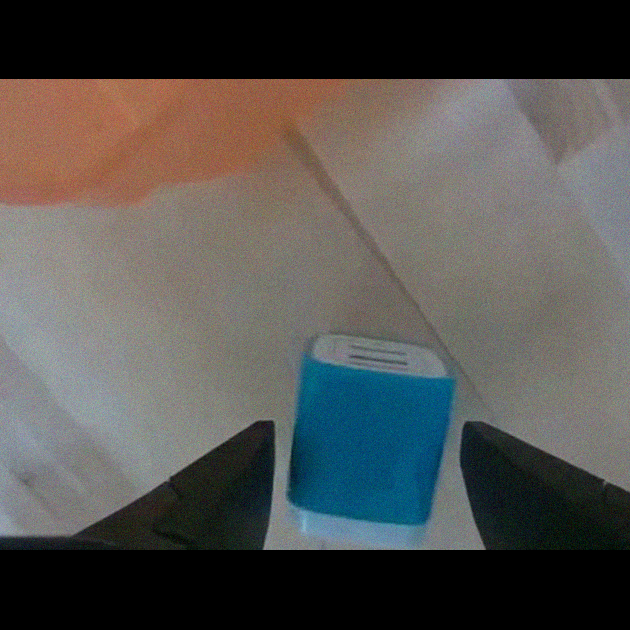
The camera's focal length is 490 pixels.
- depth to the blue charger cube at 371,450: 9.9 cm
